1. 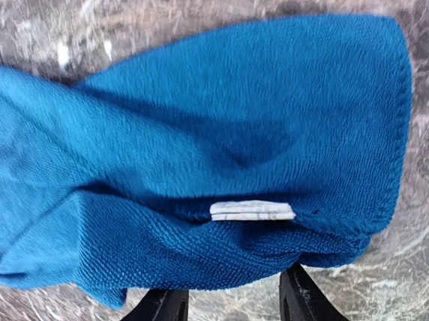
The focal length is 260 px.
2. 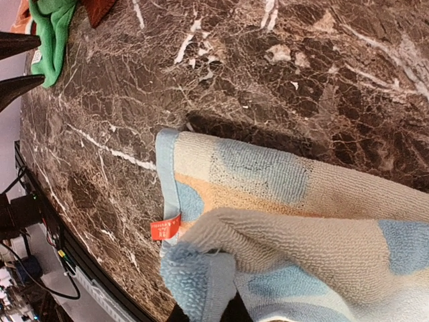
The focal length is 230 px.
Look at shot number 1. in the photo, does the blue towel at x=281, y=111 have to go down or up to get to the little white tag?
Down.
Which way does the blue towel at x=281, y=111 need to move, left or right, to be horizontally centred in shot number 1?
Left.
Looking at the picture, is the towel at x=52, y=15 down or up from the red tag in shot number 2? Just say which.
Up.
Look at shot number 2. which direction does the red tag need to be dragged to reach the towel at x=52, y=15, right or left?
Left.
